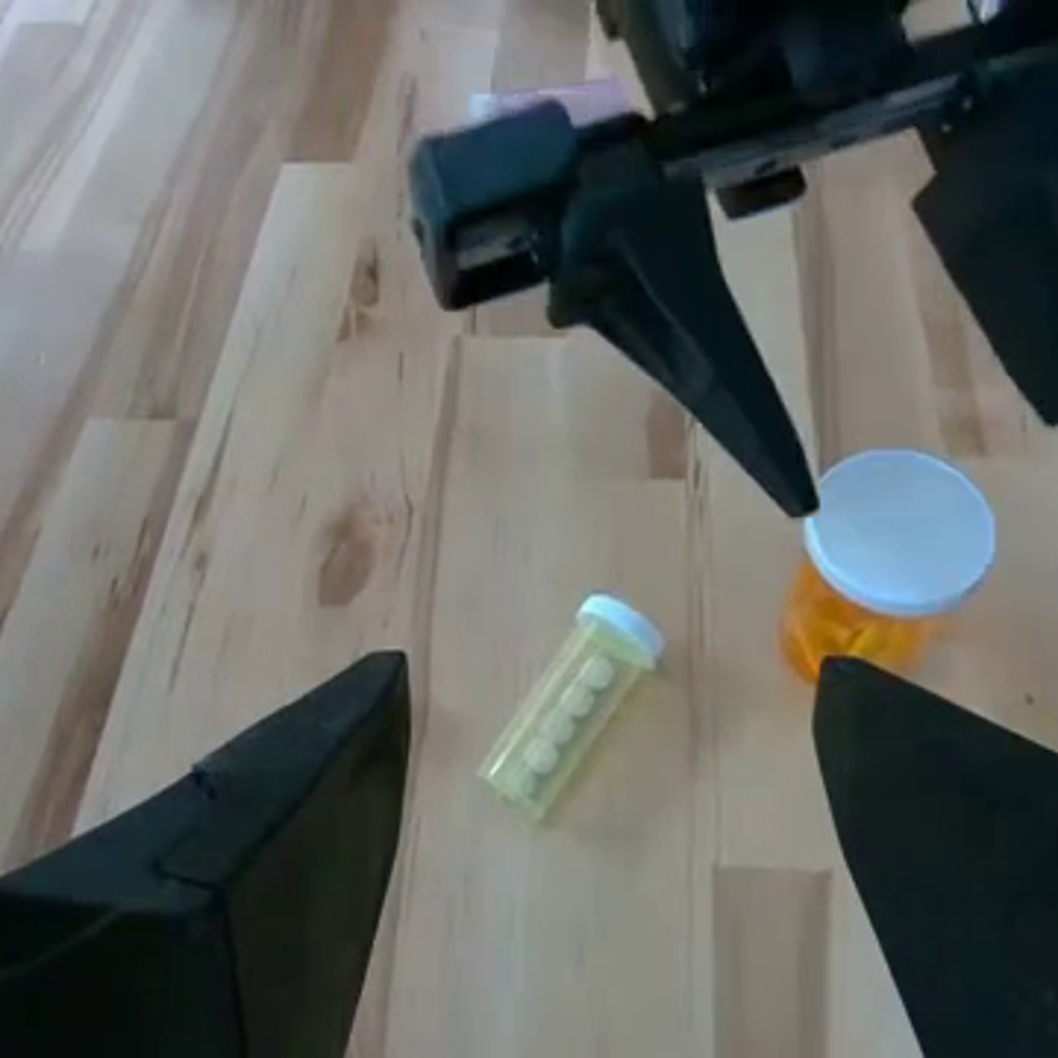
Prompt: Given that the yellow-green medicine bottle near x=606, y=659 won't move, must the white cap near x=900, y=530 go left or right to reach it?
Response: Left

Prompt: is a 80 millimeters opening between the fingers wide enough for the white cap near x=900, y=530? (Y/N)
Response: Y

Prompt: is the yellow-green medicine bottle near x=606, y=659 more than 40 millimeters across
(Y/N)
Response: N

